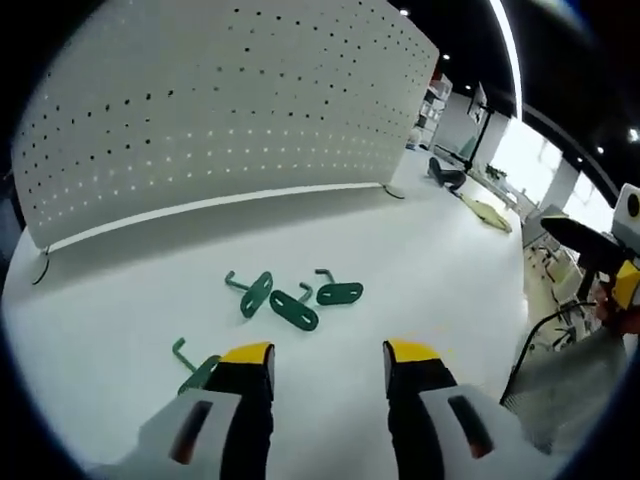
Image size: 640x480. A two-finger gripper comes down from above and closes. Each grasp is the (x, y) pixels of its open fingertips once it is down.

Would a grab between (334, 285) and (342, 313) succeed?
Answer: Yes

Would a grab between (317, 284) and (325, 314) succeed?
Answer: Yes

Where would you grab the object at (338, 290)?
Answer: [[338, 279], [348, 319]]

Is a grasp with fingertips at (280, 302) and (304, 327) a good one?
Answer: No

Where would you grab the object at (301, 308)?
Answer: [[278, 333], [304, 298]]

